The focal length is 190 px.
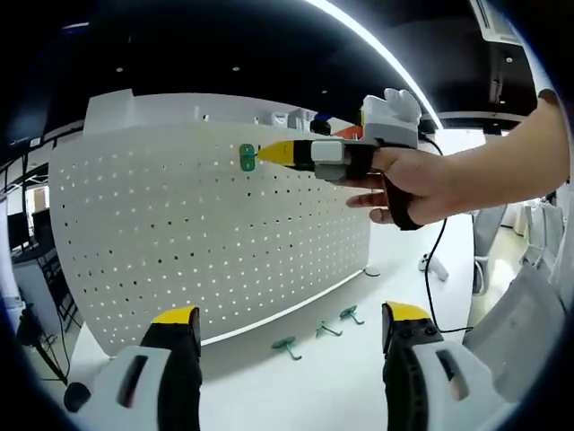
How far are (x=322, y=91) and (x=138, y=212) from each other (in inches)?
138.23

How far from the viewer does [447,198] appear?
13.7cm

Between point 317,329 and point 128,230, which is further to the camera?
point 317,329

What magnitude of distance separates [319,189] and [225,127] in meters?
0.22

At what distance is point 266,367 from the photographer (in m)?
0.23

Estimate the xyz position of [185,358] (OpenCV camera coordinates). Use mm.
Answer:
(-45, 60, 56)

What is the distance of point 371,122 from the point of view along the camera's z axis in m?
0.17

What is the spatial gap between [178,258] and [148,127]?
195 millimetres

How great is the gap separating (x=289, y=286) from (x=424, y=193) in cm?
30.6

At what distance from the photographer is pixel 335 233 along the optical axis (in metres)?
0.44

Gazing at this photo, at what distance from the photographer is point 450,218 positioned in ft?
3.62

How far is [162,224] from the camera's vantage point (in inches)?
8.73

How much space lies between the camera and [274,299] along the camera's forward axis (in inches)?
14.00

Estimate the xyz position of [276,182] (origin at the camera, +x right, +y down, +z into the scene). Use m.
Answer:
(-0.022, -0.063, 0.323)

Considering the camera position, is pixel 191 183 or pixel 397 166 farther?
pixel 191 183

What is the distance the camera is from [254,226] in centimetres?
30.9

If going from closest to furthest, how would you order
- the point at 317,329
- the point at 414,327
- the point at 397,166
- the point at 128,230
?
the point at 414,327 → the point at 397,166 → the point at 128,230 → the point at 317,329

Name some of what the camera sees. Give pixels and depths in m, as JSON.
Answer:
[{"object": "tabletop", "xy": [296, 376], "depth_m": 0.213}, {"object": "pegboard", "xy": [215, 242], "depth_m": 0.274}]
